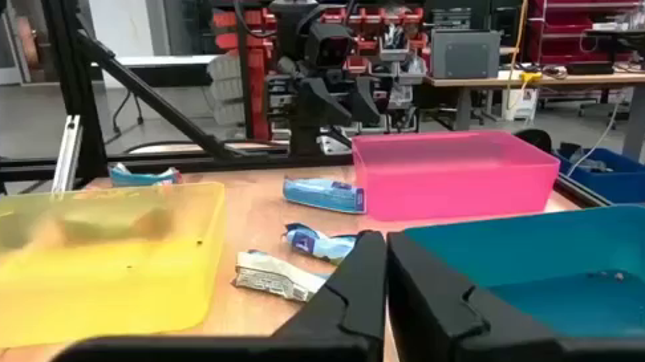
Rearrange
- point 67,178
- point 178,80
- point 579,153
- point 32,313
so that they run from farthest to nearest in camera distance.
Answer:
point 178,80
point 579,153
point 67,178
point 32,313

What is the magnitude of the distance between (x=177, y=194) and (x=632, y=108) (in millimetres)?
2716

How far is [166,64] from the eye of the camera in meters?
3.066

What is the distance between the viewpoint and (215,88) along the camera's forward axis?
2.360 metres

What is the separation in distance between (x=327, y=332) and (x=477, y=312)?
23 mm

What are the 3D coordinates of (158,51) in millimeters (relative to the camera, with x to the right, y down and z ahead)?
(-1454, -1159, 3867)

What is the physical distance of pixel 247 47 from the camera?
2.207 m

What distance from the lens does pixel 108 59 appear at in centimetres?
65.3

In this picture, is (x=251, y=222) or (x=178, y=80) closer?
(x=251, y=222)

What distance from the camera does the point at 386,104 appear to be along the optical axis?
0.596m

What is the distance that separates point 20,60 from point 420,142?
420.1 cm

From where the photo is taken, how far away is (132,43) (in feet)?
12.264

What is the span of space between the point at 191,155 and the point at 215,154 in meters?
0.057

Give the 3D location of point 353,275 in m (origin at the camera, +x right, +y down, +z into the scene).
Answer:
(0.006, 0.017, 0.078)

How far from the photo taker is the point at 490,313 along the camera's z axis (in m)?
0.063

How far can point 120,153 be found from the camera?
0.779 m

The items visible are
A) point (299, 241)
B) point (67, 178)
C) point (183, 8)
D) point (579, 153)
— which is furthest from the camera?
point (183, 8)

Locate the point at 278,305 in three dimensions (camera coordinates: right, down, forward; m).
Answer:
(-0.039, 0.110, 0.383)

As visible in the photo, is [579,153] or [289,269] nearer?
[289,269]

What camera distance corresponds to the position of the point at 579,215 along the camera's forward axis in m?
0.405

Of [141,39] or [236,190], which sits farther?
[141,39]

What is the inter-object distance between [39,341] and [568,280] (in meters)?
0.458

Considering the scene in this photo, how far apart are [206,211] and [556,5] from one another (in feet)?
11.284
